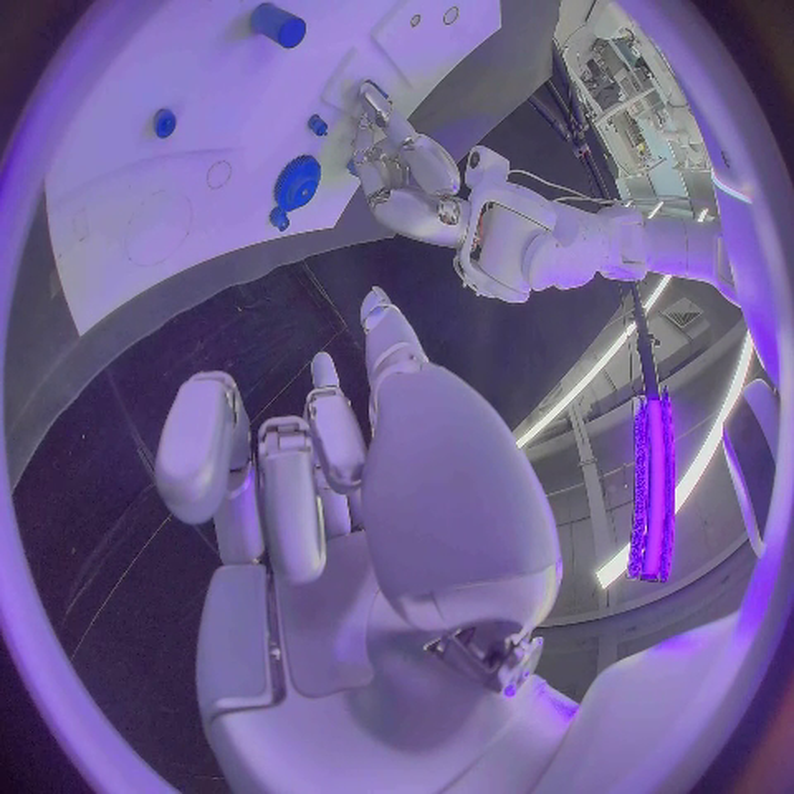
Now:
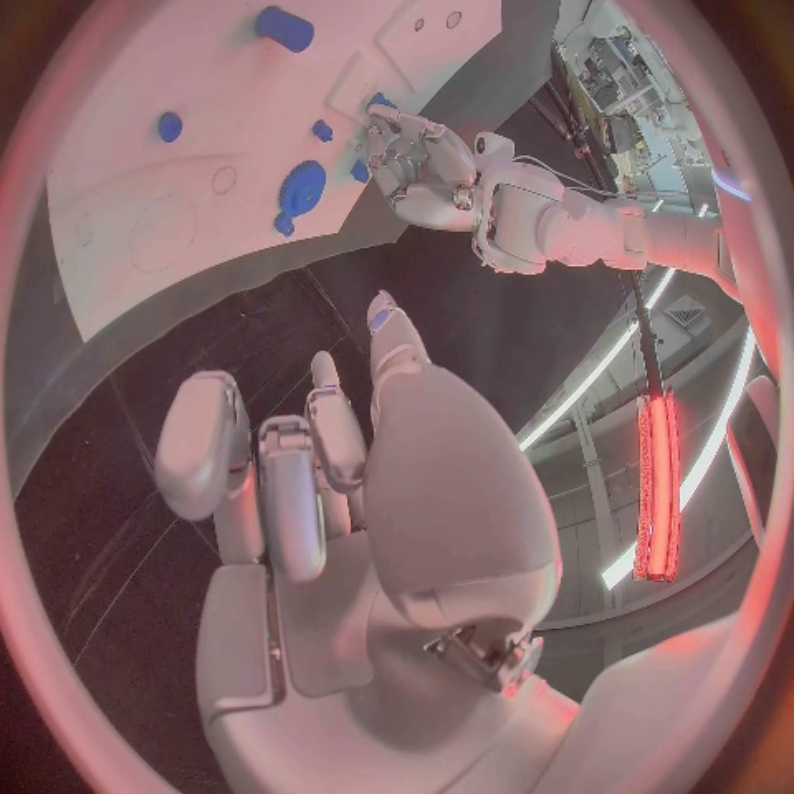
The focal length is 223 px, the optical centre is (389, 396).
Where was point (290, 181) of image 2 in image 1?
[285, 175]
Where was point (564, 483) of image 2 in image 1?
[560, 482]
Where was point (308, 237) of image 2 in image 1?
[303, 231]
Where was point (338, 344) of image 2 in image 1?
[334, 340]
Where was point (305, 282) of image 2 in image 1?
[301, 276]
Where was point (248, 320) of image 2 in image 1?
[245, 314]
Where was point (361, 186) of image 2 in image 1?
[357, 180]
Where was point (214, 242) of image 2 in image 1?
[209, 235]
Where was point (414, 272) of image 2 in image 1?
[411, 268]
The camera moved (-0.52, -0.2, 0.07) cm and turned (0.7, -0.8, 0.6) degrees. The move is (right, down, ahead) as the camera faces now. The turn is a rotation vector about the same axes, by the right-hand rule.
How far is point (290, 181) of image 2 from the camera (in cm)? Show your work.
Match in image 1: (285, 175)
Lens distortion: too large to triangulate
Depth by eye ~ 18.1 cm
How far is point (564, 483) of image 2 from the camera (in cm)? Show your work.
Match in image 1: (560, 482)
Lens distortion: too large to triangulate
Depth by eye ~ 213.7 cm
